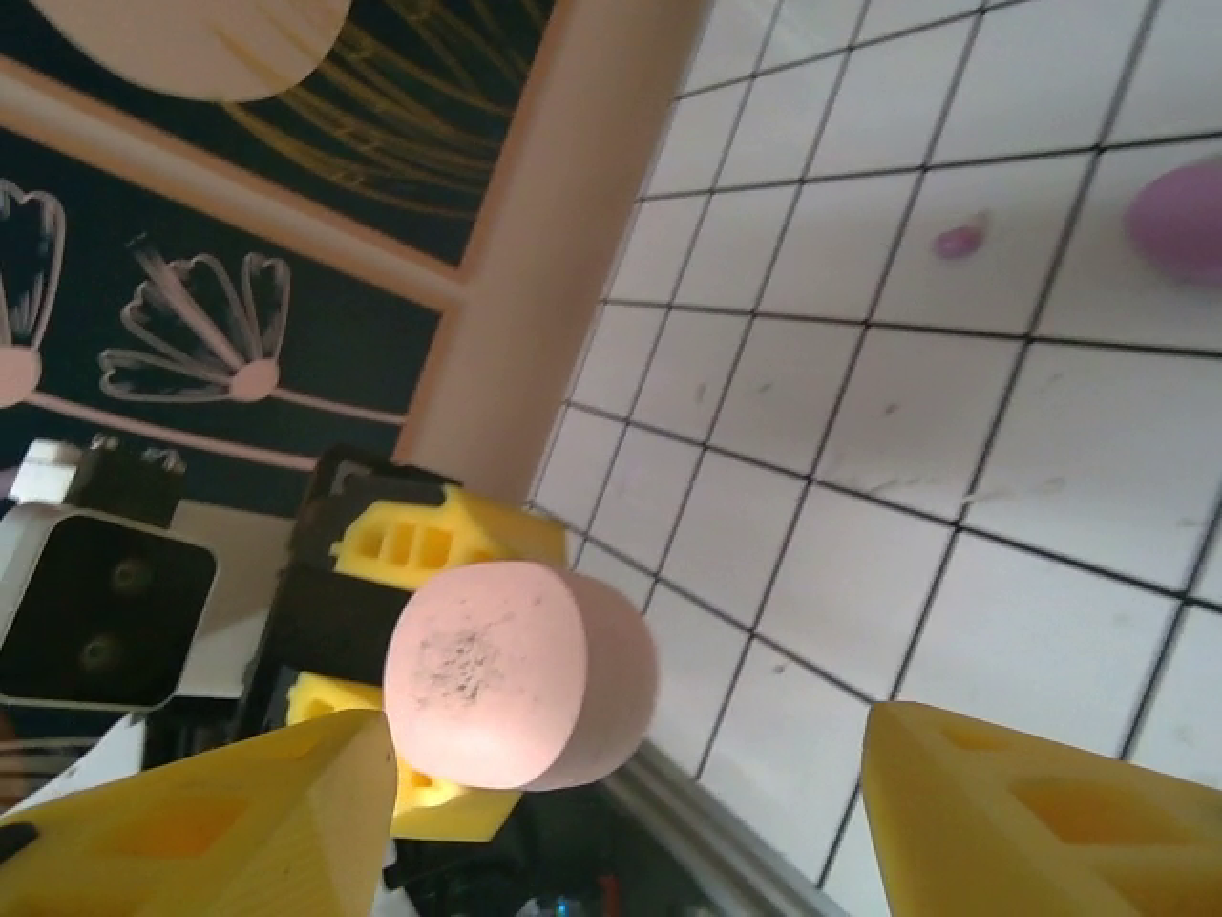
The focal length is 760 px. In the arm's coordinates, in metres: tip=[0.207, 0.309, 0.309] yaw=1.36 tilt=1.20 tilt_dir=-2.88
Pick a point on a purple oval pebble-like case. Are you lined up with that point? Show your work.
Purple oval pebble-like case: at (1184, 218)
Going straight down, the gripper lands: right of the picture
Error right in the picture ≈ 0.057 m, ignoring height (the point only appears left of the landing spot because of the viewpoint)
Error up in the picture ≈ 0.223 m
Picture right, in the arm's axes = (cos(yaw), sin(yaw)) = (cos(1.36), sin(1.36)) = (0.209, 0.978)
Picture up, in the arm's axes = (-sin(yaw), cos(yaw)) = (-0.978, 0.209)
Move = error right × picture right + error up × picture up = 0.057 × (0.209, 0.978) + 0.223 × (-0.978, 0.209) = (-0.206, 0.102) m
Target = tip + move = (0.207, 0.309) + (-0.206, 0.102) = (0.001, 0.411) m
Distance to move = √((-0.206)² + 0.102²) = 0.230 m
Lined up (within 0.02 m)? 0.230 ≥ 0.02, so no
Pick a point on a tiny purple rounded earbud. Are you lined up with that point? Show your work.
Tiny purple rounded earbud: at (959, 241)
Going straight down, the gripper lands: right of the picture
Error right in the picture ≈ -0.032 m
Error up in the picture ≈ 0.290 m
Picture right, in the arm's axes = (cos(yaw), sin(yaw)) = (cos(1.36), sin(1.36)) = (0.209, 0.978)
Picture up, in the arm's axes = (-sin(yaw), cos(yaw)) = (-0.978, 0.209)
Move = error right × picture right + error up × picture up = -0.032 × (0.209, 0.978) + 0.290 × (-0.978, 0.209) = (-0.290, 0.029) m
Target = tip + move = (0.207, 0.309) + (-0.290, 0.029) = (-0.083, 0.338) m
Distance to move = √((-0.290)² + 0.029²) = 0.291 m
Lined up (within 0.02 m)? 0.291 ≥ 0.02, so no
